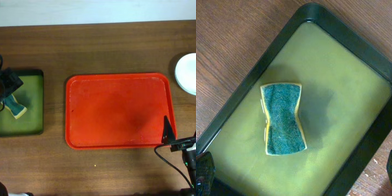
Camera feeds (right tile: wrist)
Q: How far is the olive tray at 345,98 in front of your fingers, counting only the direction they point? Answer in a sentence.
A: The approach-axis offset between the TCP and the olive tray at 345,98 is 16.4 centimetres.
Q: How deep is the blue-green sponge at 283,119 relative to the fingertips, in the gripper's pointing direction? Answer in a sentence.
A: In the gripper's forward direction, the gap from the tips to the blue-green sponge at 283,119 measures 11.9 centimetres.
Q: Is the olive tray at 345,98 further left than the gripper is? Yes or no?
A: No.
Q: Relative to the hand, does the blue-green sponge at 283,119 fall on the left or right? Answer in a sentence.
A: To center on the blue-green sponge at 283,119, the arm must translate left.
